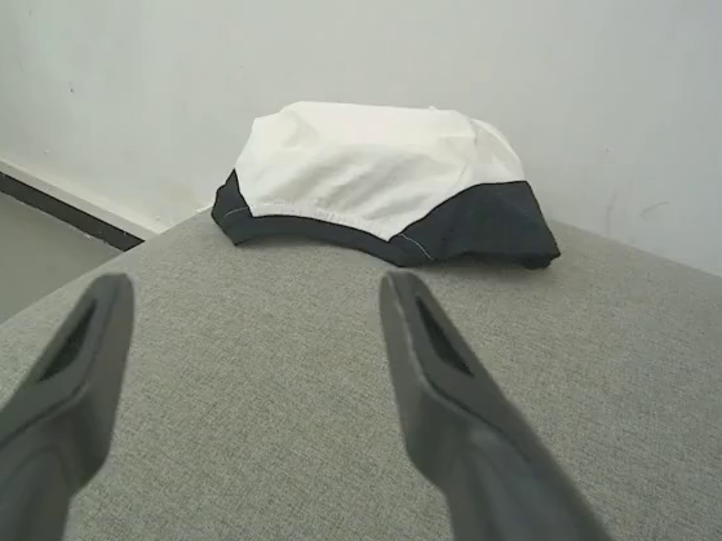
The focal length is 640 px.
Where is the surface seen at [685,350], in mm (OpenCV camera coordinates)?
(192, 47, 413)

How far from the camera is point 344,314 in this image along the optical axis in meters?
0.395

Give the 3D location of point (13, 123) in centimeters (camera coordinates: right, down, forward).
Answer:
(-65.1, -27.2, 109.8)

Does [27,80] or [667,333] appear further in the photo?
[27,80]

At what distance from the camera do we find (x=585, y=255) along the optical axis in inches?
20.34

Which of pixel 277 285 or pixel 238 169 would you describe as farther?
pixel 238 169

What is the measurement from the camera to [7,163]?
116.2 cm

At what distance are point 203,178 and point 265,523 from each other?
2.432 ft

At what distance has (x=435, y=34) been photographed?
2.324 feet

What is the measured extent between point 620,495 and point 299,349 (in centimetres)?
17.0

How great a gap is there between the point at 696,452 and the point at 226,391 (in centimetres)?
23.4

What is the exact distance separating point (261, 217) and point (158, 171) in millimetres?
609

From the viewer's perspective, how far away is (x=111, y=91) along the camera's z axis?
3.136 feet

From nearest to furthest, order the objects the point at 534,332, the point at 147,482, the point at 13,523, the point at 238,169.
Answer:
the point at 13,523
the point at 147,482
the point at 534,332
the point at 238,169

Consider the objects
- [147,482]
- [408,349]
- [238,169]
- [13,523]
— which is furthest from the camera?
[238,169]

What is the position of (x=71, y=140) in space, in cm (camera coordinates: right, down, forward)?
(-50.9, -22.6, 104.8)

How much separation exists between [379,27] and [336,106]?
10.49 inches

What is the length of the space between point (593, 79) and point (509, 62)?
0.283 feet

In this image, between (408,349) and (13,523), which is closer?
(13,523)

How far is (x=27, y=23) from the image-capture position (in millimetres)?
973

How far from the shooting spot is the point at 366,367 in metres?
0.359

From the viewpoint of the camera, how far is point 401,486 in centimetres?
30.4

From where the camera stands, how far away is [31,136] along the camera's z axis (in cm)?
108.8
